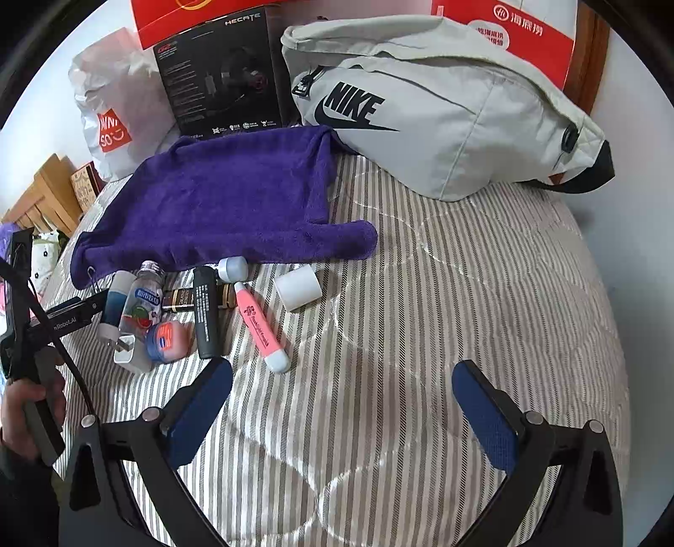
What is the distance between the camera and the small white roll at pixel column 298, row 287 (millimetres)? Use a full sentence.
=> The small white roll at pixel column 298, row 287 is at a depth of 190 mm.
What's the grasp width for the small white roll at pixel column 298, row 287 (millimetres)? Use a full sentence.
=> The physical width of the small white roll at pixel column 298, row 287 comes out to 31 mm.
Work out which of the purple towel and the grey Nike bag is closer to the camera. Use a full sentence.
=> Checking the purple towel against the grey Nike bag, the one with less depth is the grey Nike bag.
